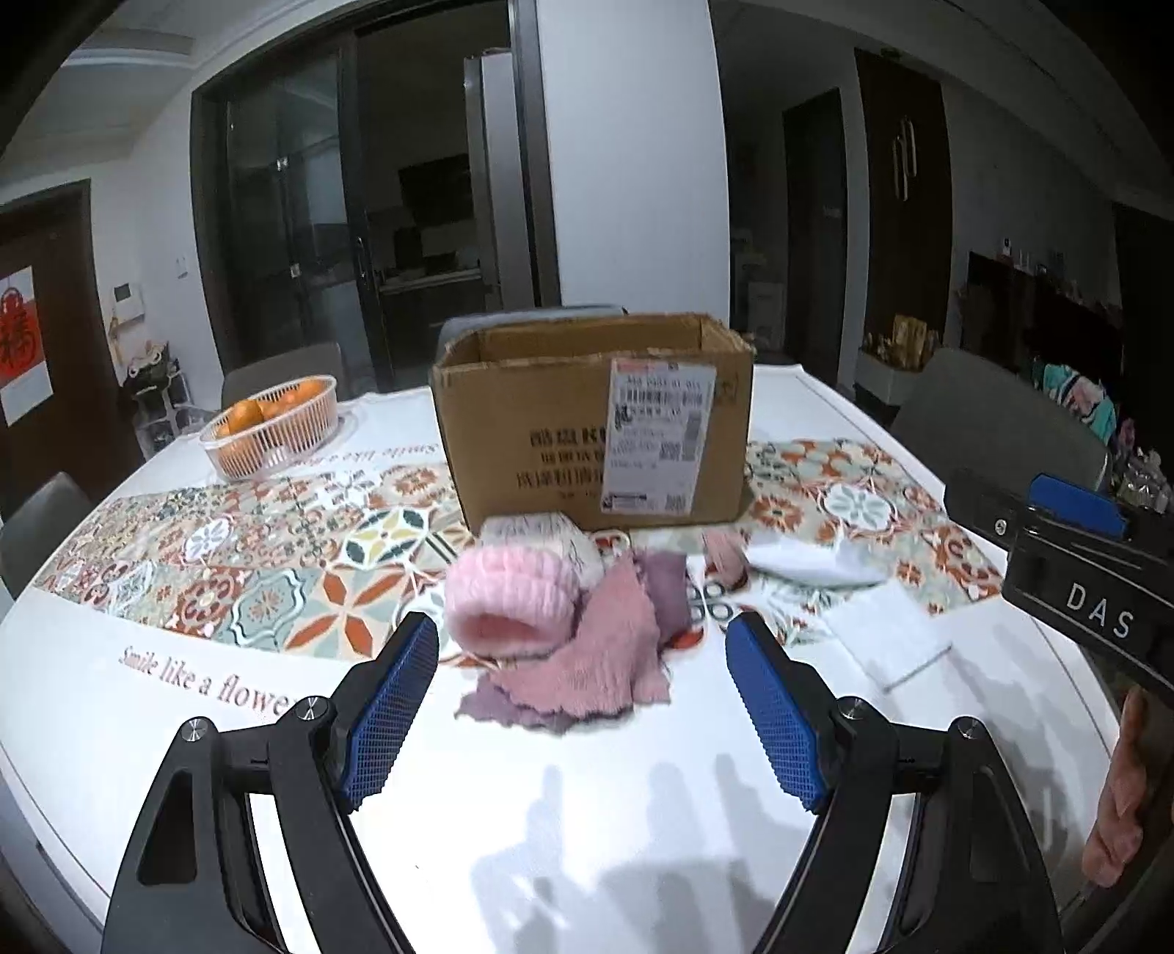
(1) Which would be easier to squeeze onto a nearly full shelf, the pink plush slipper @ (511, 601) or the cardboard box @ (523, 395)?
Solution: The pink plush slipper.
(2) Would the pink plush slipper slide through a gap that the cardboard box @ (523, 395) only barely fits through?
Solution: Yes.
